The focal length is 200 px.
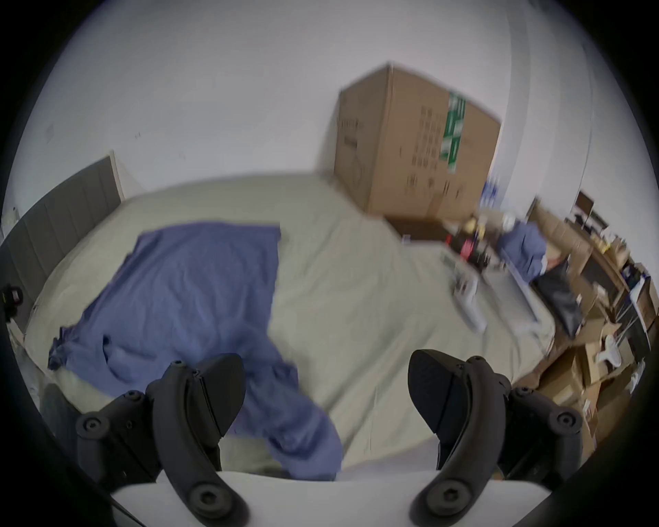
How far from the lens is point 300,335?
0.30 metres

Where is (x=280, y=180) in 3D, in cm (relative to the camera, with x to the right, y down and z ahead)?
(-24.6, -42.4, 91.1)

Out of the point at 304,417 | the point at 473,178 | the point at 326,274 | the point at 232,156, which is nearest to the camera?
the point at 304,417

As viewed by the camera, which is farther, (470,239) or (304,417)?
(470,239)

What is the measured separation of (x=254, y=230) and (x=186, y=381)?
1.602 feet

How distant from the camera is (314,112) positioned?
33.65 inches

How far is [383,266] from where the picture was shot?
0.46 m

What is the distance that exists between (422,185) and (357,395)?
0.65 meters

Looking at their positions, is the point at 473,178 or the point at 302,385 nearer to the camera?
the point at 302,385

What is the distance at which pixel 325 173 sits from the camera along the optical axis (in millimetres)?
1089

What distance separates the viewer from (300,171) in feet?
3.50

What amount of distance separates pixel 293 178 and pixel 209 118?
2.055 ft

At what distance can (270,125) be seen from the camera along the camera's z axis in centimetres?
86.0

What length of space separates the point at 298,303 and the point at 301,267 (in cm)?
10.0

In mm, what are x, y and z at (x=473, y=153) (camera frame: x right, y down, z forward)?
(527, -406, 512)

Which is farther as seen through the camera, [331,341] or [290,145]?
[290,145]

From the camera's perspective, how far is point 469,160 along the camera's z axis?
530mm

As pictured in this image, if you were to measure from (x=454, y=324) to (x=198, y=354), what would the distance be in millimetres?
476

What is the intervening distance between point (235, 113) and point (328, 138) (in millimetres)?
548

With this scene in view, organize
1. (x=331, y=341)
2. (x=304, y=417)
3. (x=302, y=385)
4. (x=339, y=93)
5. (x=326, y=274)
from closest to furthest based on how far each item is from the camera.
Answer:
(x=304, y=417), (x=302, y=385), (x=331, y=341), (x=326, y=274), (x=339, y=93)

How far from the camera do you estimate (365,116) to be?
1.936ft

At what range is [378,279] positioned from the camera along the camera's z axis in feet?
1.38

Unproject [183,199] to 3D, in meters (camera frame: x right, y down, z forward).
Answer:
(-0.663, -0.295, 0.694)
